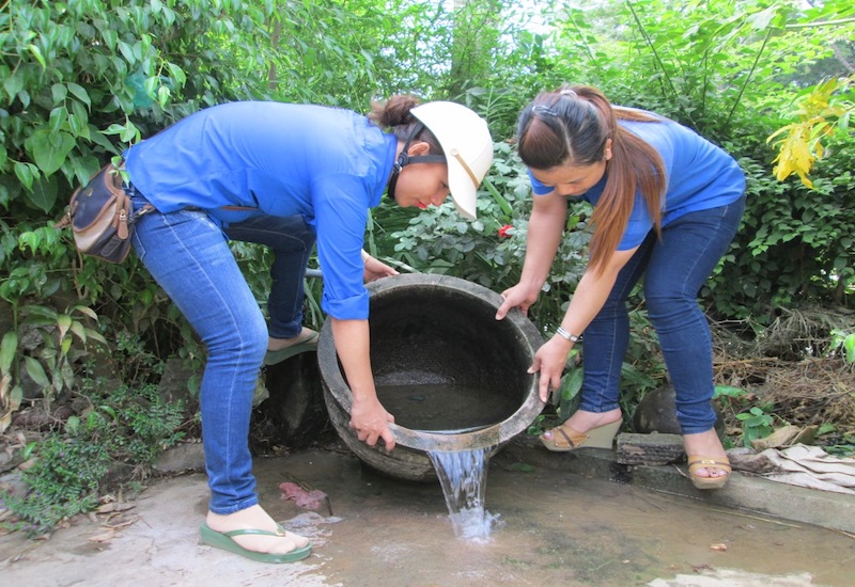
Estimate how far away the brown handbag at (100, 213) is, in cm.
220.9
